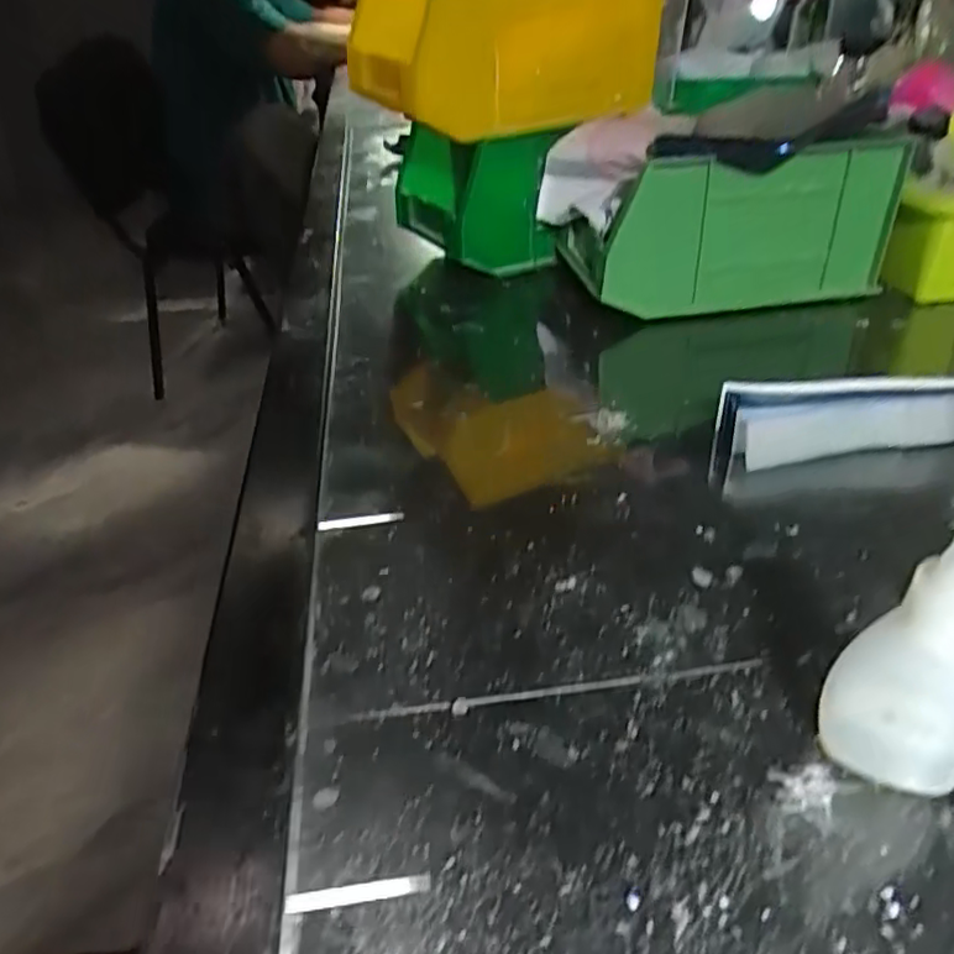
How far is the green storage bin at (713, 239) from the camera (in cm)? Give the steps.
Edges: (557, 250), (896, 214)
Actual size ≈ 20.1 cm
Size in pixels = sqrt((896 - 557)^2 + (250 - 214)^2) = 341 px
Focal length ≈ 750 px
Distance = focal length * actual size / size in pixels = 750 * 20.1 / 341 = 44.2 cm
